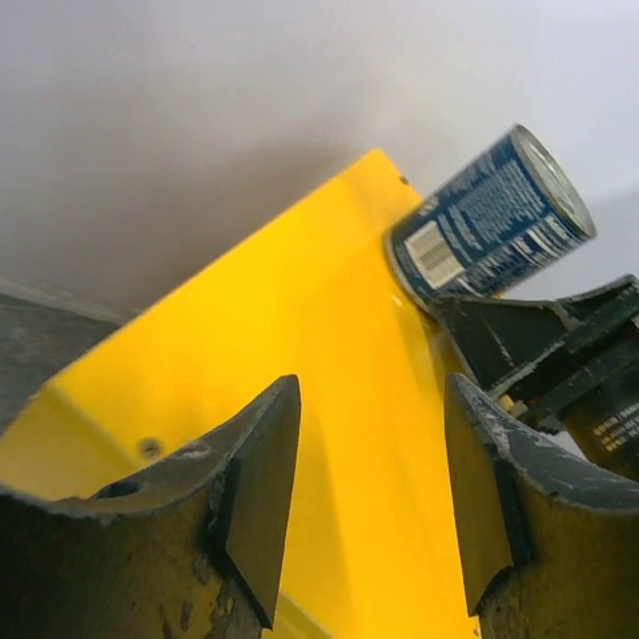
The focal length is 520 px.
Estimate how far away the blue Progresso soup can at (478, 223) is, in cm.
32.0
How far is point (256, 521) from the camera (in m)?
0.10
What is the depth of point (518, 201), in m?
0.29
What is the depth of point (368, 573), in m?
0.21
